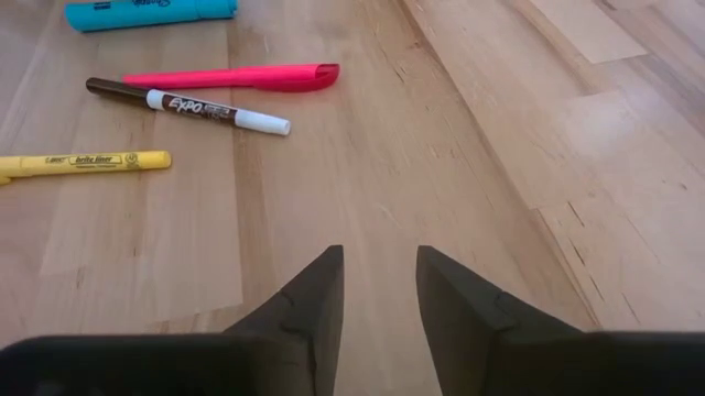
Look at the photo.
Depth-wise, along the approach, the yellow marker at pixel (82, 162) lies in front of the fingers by eight centimetres.
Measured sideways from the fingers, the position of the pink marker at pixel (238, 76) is eight centimetres to the left.
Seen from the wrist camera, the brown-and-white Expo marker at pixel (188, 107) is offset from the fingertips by ten centimetres to the left.
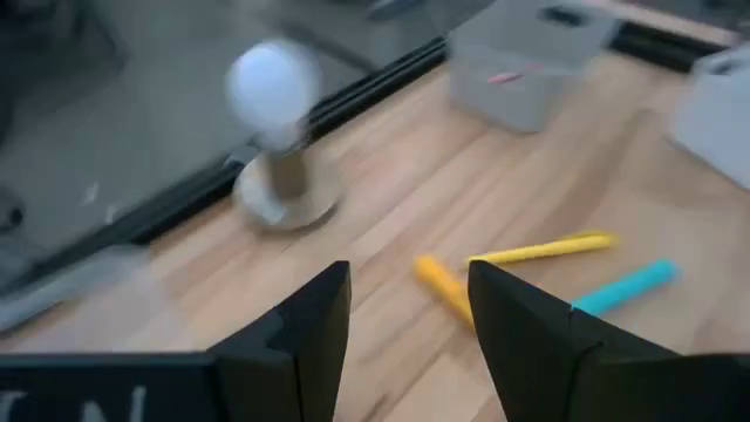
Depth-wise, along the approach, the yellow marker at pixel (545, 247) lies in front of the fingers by twenty centimetres.
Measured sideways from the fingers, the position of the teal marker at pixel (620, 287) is eighteen centimetres to the right.
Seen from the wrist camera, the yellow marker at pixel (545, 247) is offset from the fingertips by thirteen centimetres to the right.
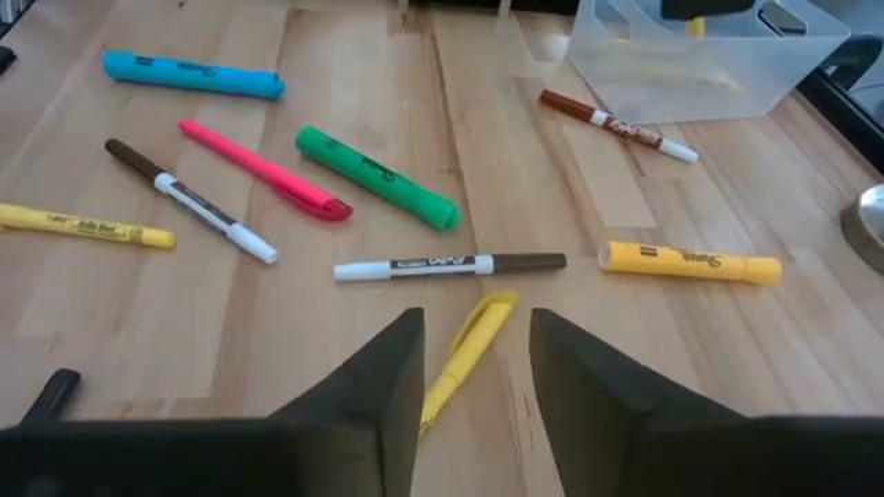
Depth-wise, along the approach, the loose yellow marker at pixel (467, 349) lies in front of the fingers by ten centimetres.
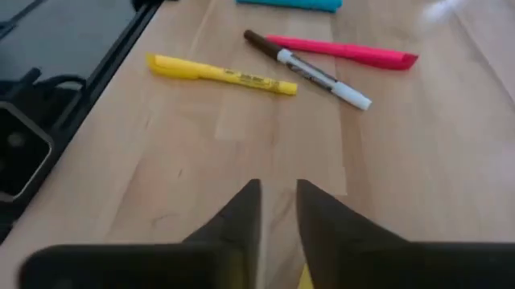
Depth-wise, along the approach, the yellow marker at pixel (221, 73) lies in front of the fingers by thirteen centimetres.
